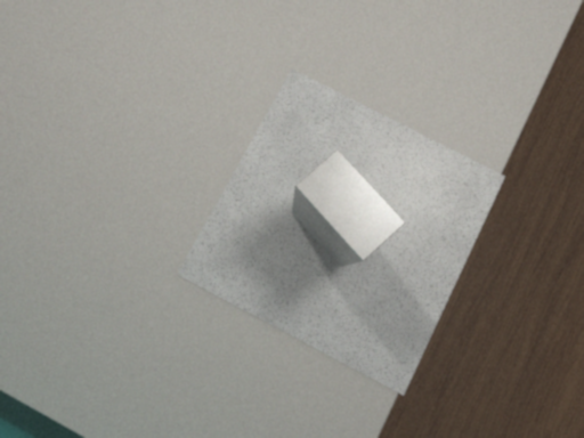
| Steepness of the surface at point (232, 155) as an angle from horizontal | 0° |
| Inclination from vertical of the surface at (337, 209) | 90° |
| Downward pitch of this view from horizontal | 82° |
